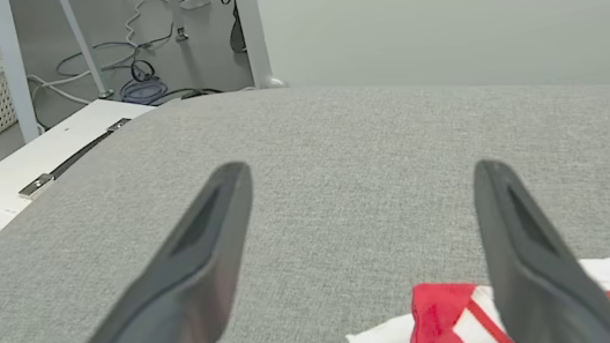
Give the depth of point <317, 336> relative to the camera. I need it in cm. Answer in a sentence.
The distance from the camera to point <317, 336> comes out to 25.2 centimeters.
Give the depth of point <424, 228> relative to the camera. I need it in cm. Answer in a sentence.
The distance from the camera to point <424, 228> comes out to 29.4 centimeters.
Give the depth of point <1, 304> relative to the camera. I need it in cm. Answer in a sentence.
The distance from the camera to point <1, 304> comes out to 32.1 centimeters.
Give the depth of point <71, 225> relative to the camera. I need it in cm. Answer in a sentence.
The distance from the camera to point <71, 225> comes out to 37.2 centimeters.
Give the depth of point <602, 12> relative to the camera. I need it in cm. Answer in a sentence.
The distance from the camera to point <602, 12> comes out to 58.6 centimeters.
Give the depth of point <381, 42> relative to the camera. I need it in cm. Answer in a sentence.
The distance from the camera to point <381, 42> comes out to 69.2 centimeters.
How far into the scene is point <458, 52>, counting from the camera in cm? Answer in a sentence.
Point <458, 52> appears at a camera distance of 66.7 centimeters.
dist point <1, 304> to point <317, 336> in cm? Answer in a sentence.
Point <1, 304> and point <317, 336> are 18.6 centimeters apart.
